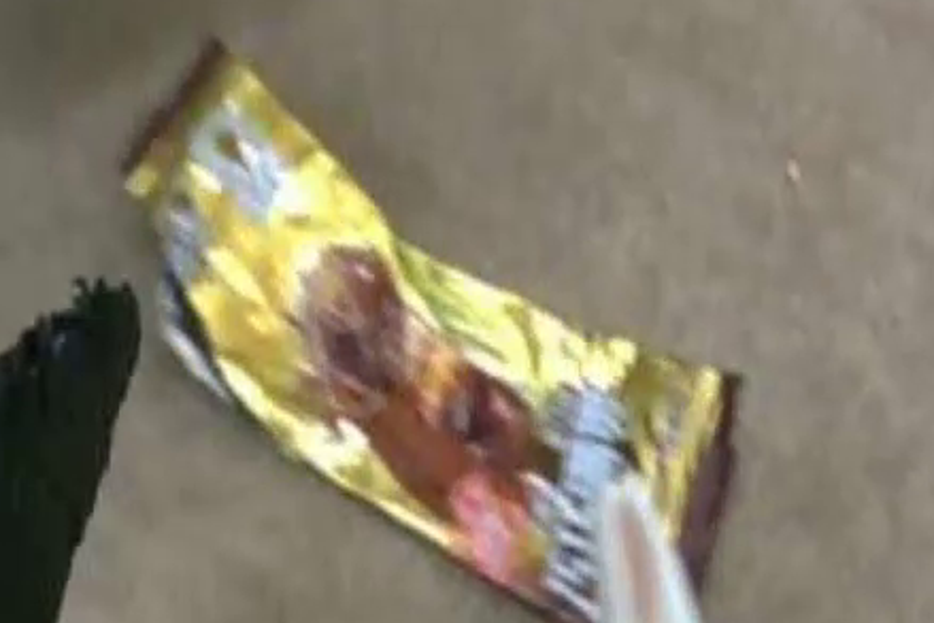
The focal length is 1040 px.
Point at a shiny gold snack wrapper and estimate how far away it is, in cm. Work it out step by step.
Position in the image: (467, 413)
Edge pixels: (130, 169), (711, 544)
Size in pixels = √((711 - 130)² + (544 - 169)²) = 692 px
Actual size ≈ 20.0 cm
Depth = focal length · actual size / size in pixels = 1040 · 20.0 / 692 = 30.1 cm
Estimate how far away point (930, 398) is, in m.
0.377
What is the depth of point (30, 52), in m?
0.411
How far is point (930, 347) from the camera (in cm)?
39.4
